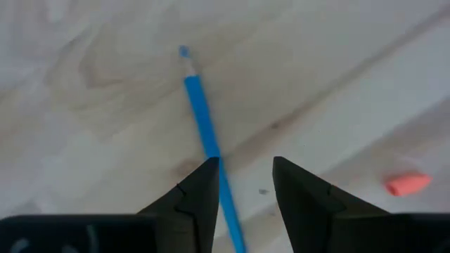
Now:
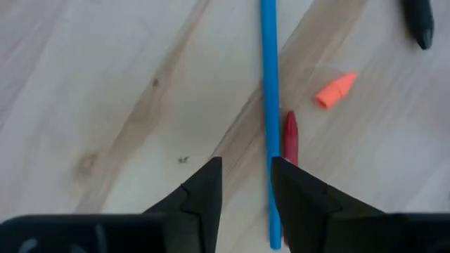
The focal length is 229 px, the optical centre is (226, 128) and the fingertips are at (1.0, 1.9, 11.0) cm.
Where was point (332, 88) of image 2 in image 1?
[407, 181]
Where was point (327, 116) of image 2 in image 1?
[395, 200]
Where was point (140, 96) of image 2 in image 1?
[257, 133]
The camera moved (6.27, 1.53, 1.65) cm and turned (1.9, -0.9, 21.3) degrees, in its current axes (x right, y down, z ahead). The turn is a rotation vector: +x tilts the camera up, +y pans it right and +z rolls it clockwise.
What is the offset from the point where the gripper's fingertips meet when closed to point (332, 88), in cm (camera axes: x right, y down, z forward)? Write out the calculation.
In image 1: (407, 181)
Lens distortion: small
Without the rotation = (407, 181) rotated by (-1.9, 0.9, -21.3) degrees = (422, 118)
Shift in x = 422 - 332 = 90 px
Pixels from centre = 422 - 226 = 196 px
Depth = (focal length · move right - pixels from centre · move ahead) / shift = (229 · 6.27 - 196 · 1.65) / 90 = (1435.83 - 323.4) / 90 = 1112.43 / 90 = 12.4 cm
Right of the camera = (x - centre x) · depth / focal length = (332 - 226) · 12.4 / 229 = 5.7 cm
Down from the camera = (y - centre y) · depth / focal length = (88 - 128) · 12.4 / 229 = -2.2 cm
From the fingertips = (right, down, depth) - fingertips = (5.7, -2.2, 12.4) - (1.0, 1.9, 11.0) = (4.7, -4.1, 1.4) cm
If I closed now, would that point be between the fingertips? no
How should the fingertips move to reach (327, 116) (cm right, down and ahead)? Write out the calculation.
In image 1: (395, 200)
Lens distortion: small
Without the rotation = (395, 200) rotated by (-1.9, 0.9, -21.3) degrees = (418, 141)
Shift in x = 418 - 327 = 91 px
Pixels from centre = 418 - 226 = 192 px
Depth = (focal length · move right - pixels from centre · move ahead) / shift = (229 · 6.27 - 192 · 1.65) / 91 = (1435.83 - 316.8) / 91 = 1119.03 / 91 = 12.3 cm
Right of the camera = (x - centre x) · depth / focal length = (327 - 226) · 12.3 / 229 = 5.4 cm
Down from the camera = (y - centre y) · depth / focal length = (116 - 128) · 12.3 / 229 = -0.6 cm
From the fingertips = (right, down, depth) - fingertips = (5.4, -0.6, 12.3) - (1.0, 1.9, 11.0) = (4.4, -2.5, 1.3) cm
If I closed now, would that point be between the fingertips? no
